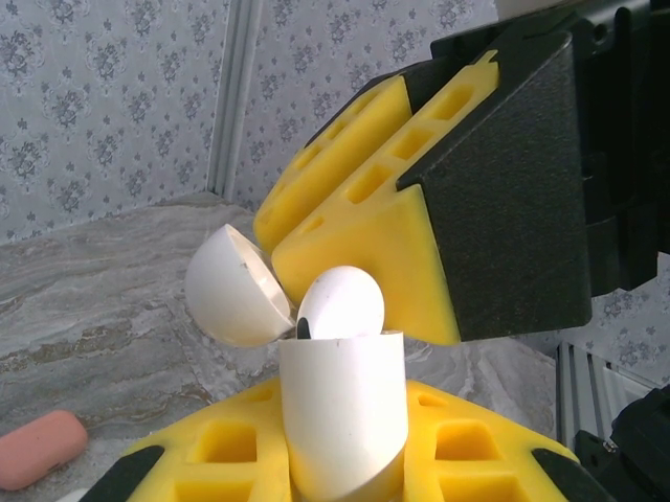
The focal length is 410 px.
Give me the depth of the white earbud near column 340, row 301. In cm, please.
6.9 centimetres
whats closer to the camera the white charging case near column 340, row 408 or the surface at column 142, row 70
The white charging case near column 340, row 408
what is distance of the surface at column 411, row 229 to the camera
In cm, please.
7.1 centimetres
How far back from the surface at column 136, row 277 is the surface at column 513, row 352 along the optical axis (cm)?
8.4 centimetres
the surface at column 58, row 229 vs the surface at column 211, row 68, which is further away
The surface at column 211, row 68
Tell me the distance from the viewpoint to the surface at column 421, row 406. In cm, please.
7.6 centimetres
